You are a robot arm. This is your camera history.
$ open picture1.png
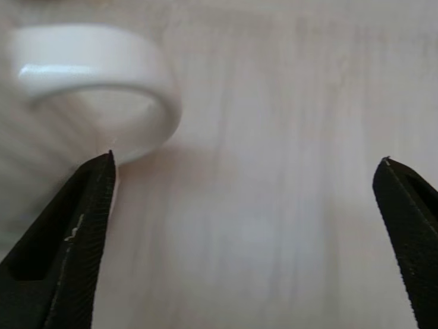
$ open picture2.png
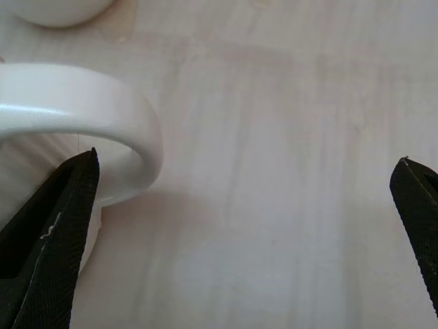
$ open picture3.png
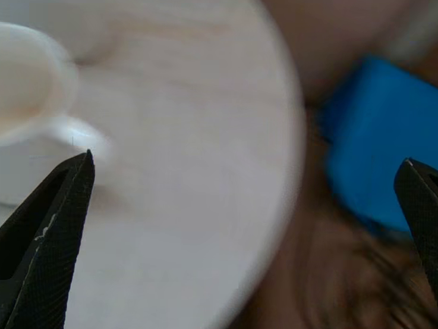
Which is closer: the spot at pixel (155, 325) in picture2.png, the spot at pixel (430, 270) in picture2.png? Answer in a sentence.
The spot at pixel (430, 270) in picture2.png sits closer.
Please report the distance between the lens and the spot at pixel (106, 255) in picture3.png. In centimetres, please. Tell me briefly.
Estimated at 27.6 centimetres.
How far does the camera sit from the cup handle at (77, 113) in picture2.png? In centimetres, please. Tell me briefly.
Close to 8.3 centimetres.
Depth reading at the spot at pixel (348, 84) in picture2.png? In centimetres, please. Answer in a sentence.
The camera is 16.4 centimetres from the spot at pixel (348, 84) in picture2.png.
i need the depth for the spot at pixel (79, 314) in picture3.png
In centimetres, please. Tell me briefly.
Depth: 25.4 centimetres.
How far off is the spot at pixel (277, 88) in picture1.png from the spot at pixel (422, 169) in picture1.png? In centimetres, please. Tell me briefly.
6.7 centimetres
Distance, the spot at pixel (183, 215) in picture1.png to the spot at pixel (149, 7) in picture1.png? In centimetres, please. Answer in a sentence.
The distance is about 10.3 centimetres.
